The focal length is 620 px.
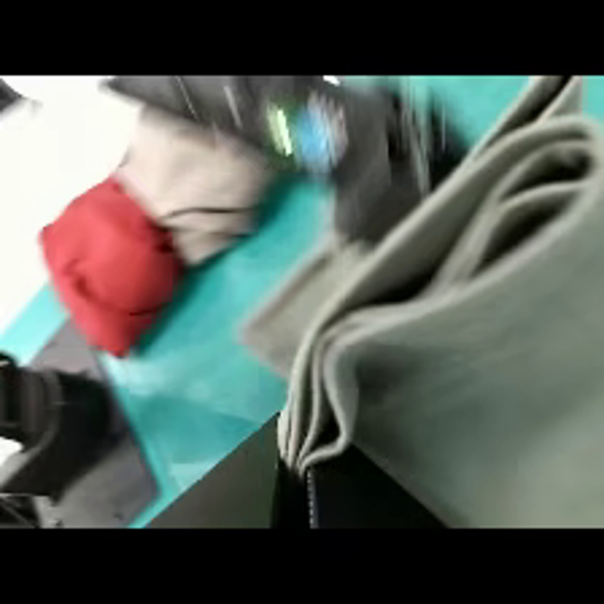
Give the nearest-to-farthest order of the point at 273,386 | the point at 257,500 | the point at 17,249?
the point at 257,500 → the point at 273,386 → the point at 17,249

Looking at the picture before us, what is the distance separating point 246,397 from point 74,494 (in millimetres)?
245

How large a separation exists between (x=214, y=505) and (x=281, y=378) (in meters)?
0.418

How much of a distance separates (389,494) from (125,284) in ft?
1.694

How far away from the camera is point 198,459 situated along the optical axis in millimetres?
568

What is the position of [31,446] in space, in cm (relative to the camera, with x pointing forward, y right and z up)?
(56.8, -21.2, -10.2)

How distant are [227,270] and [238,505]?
49.6 centimetres

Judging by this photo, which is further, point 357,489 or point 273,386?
point 273,386

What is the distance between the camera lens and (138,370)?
642 millimetres

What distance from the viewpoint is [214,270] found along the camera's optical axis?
1.999 ft

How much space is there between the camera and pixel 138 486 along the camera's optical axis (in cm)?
60.6

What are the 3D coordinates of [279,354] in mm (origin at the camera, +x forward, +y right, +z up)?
(537, 15, -17)

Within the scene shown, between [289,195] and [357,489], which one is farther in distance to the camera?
[289,195]

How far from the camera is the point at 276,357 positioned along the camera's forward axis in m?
0.537

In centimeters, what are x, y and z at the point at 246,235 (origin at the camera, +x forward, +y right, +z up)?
(59.3, -1.5, 9.6)

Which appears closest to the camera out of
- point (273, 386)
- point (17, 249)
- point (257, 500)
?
point (257, 500)

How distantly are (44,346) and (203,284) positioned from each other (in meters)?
0.255

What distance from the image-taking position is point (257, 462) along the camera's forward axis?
0.133 m

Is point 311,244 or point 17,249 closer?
point 311,244

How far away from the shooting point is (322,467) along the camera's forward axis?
0.424ft

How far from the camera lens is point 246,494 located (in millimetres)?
117

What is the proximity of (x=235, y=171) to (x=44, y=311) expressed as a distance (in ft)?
1.127

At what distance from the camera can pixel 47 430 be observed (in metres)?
0.568
